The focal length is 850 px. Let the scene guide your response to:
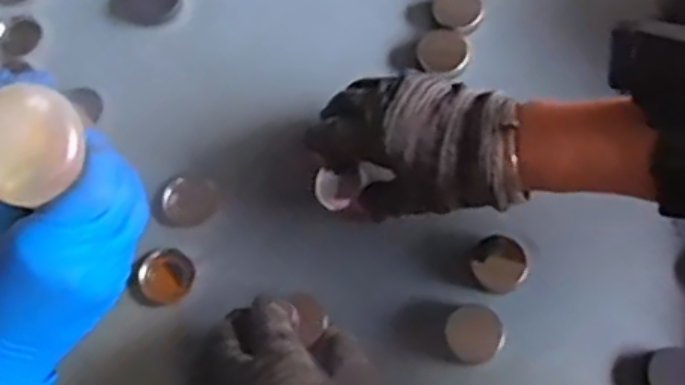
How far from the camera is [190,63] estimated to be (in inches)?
23.10

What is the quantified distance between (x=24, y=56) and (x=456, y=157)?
31.9 cm

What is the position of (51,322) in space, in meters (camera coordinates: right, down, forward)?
(-0.138, 0.061, 0.409)

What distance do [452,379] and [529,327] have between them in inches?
2.20

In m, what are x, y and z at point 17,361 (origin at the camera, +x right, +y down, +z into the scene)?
(-0.156, 0.081, 0.414)

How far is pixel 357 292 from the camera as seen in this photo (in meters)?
0.521

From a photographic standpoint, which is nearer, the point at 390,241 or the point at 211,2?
the point at 390,241

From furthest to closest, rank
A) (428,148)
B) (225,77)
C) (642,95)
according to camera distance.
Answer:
(225,77) → (428,148) → (642,95)

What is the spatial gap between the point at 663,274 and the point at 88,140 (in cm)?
34.3

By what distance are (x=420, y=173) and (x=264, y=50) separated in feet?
0.577

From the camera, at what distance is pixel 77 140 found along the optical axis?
409 mm

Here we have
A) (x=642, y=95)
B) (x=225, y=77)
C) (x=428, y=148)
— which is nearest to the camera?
(x=642, y=95)

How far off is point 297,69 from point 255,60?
3.0cm

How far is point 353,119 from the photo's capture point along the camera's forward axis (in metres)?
0.476

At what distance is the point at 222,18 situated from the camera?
59.6cm

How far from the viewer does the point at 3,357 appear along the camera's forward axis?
0.413 metres

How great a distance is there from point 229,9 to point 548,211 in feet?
0.855

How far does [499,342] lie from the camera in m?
0.514

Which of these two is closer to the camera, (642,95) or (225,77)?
(642,95)

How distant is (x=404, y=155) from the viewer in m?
0.472

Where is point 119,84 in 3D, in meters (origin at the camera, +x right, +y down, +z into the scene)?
(-0.154, -0.074, 0.581)

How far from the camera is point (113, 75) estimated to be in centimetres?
58.3

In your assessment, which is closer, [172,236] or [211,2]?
[172,236]
